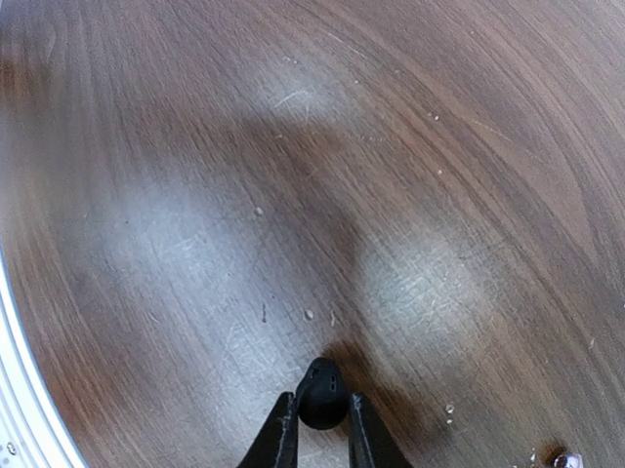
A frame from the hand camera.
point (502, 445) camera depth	9.8 cm.
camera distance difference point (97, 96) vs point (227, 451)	3.7 cm.
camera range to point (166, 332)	12.5 cm.
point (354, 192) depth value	12.1 cm.
